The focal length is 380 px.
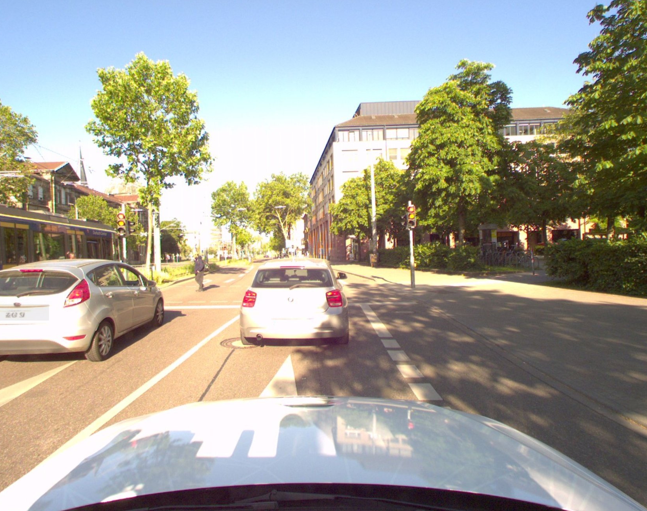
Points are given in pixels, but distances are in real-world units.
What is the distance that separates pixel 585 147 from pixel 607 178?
4.48ft

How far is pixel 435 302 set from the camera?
36.4 ft

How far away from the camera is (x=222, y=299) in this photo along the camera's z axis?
12524 millimetres

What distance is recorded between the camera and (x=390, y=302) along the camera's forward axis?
11304 mm

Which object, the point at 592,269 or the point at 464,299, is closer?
the point at 464,299

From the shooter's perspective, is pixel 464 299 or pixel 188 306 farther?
pixel 464 299

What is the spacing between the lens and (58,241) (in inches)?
622

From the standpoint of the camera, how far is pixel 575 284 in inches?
533

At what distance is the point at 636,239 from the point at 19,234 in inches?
775

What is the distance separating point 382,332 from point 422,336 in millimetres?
725

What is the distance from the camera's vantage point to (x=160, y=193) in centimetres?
2010

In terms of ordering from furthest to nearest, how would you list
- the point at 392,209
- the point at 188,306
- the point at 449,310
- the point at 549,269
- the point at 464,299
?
the point at 392,209 > the point at 549,269 > the point at 464,299 > the point at 188,306 > the point at 449,310

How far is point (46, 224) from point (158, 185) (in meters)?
6.22

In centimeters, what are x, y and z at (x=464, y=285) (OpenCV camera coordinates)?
(542, 116, 1533)

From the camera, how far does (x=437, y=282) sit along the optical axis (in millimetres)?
16943

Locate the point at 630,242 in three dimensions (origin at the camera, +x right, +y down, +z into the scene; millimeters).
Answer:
(8364, -349, 11072)

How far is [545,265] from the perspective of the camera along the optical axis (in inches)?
560

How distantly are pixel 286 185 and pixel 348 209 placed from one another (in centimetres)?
4167

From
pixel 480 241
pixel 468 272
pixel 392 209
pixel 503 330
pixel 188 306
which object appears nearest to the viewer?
pixel 503 330

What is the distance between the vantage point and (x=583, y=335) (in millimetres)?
6472

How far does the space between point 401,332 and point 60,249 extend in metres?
15.8

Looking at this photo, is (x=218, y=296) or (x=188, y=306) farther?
(x=218, y=296)

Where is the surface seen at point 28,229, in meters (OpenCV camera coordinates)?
(-11.35, -0.98, 13.77)
